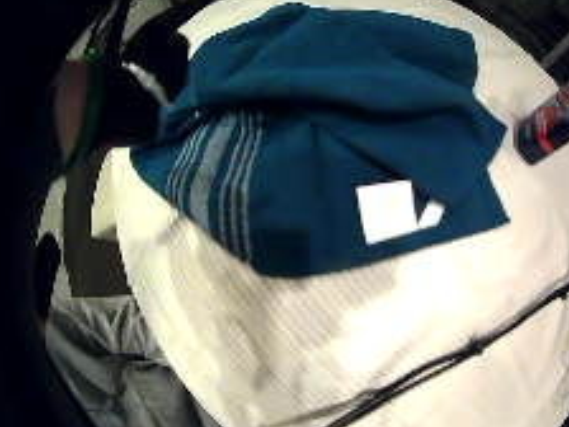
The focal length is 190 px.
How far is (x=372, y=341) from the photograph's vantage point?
4.42 inches

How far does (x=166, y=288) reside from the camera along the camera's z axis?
0.484ft

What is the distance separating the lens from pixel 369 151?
132mm

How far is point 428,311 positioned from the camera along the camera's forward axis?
11.0 cm

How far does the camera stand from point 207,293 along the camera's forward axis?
0.461ft

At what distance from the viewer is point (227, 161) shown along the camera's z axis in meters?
0.149

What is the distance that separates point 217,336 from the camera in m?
0.133

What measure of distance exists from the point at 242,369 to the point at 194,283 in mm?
81

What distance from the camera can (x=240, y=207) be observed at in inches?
5.55

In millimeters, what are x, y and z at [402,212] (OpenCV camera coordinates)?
(86, -3, 125)

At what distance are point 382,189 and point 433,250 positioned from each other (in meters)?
0.063

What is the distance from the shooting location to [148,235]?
0.159 m

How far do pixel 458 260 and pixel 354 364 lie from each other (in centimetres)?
12.0

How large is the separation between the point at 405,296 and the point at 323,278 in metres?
0.064

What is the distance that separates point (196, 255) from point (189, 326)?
0.062 metres

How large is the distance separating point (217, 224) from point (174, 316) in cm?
9.2

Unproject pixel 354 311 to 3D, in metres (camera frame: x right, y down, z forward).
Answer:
(0.049, 0.070, 0.121)

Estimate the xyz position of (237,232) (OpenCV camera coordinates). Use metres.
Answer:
(-0.034, 0.013, 0.139)
